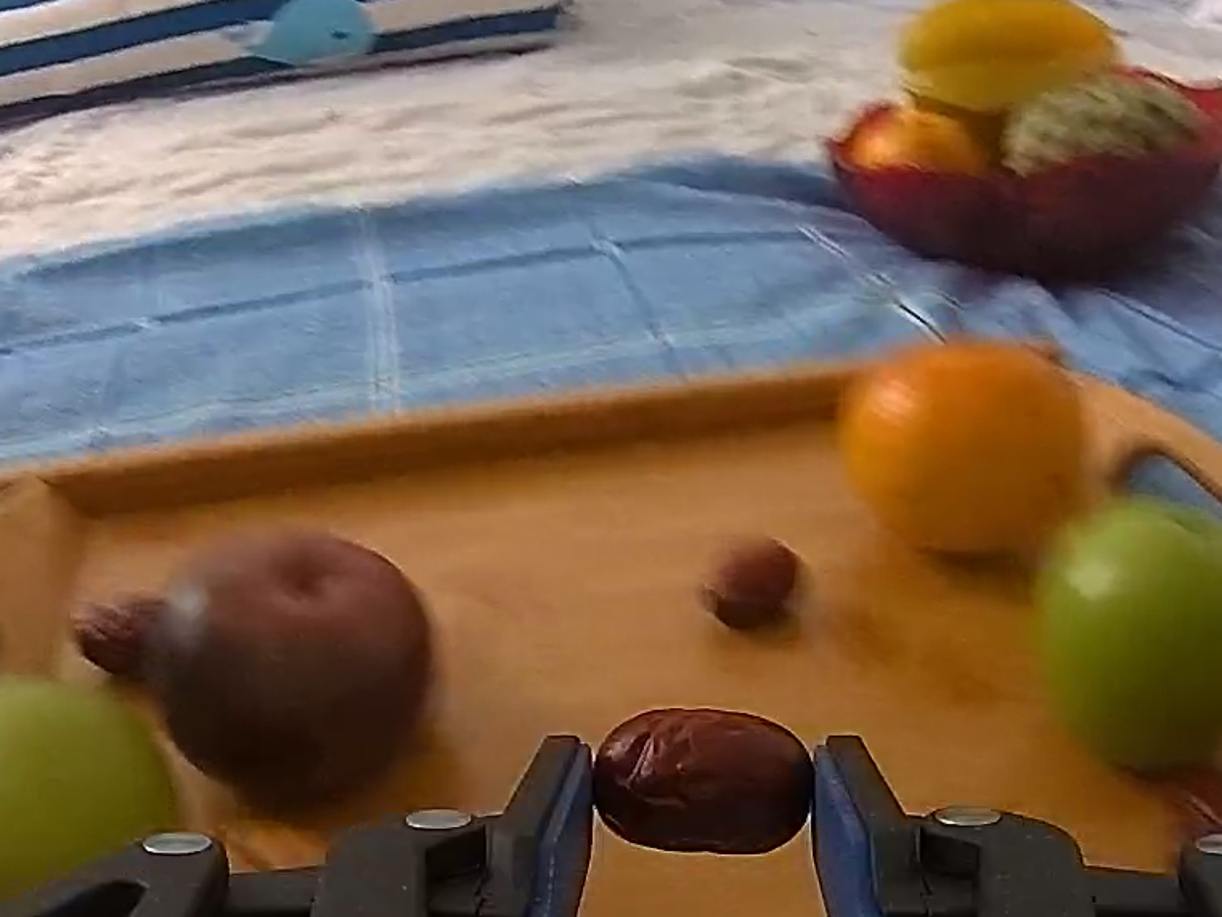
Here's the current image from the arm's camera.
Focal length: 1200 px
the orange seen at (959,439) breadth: 6.6 centimeters
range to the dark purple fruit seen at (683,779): 15.2 centimeters
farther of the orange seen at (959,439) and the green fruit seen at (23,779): the orange
